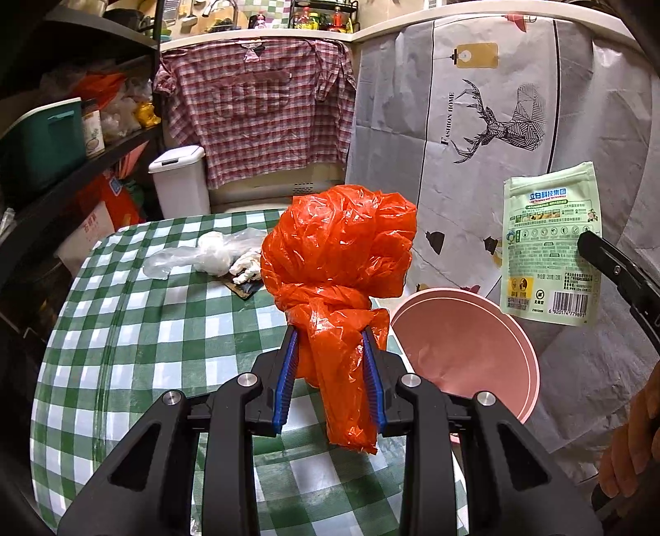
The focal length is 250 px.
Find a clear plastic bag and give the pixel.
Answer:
(206,256)

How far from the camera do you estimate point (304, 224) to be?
0.119 meters

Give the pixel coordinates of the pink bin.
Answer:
(466,346)

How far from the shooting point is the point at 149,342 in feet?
0.731

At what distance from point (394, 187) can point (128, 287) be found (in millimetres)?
712

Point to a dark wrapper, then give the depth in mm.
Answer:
[243, 284], 305 mm

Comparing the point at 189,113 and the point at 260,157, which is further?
the point at 260,157

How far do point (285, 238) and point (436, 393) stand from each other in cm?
9.5

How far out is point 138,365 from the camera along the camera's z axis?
198 millimetres

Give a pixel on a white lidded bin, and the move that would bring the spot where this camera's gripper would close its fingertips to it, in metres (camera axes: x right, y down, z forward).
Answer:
(179, 181), offset (-0.528, -0.338, 0.607)

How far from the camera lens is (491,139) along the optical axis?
360mm

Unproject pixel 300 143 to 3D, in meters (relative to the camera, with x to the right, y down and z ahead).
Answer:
(-0.127, -0.537, 0.993)

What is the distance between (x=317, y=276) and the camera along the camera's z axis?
0.120 metres

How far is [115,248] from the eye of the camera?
13.40 inches

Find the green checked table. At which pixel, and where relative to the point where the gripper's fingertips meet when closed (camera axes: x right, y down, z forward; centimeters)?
[136, 337], offset (-22.5, 4.6, 9.3)

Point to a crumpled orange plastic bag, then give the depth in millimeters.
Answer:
(338,251), 117 millimeters

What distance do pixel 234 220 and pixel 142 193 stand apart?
712 millimetres

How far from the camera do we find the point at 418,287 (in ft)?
2.282

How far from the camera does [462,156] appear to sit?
44.1cm

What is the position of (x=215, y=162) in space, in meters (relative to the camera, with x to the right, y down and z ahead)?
(-0.469, -0.432, 0.893)

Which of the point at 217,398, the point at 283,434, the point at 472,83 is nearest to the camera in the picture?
the point at 217,398

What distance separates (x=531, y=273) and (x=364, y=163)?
0.845 metres

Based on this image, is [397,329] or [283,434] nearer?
[283,434]
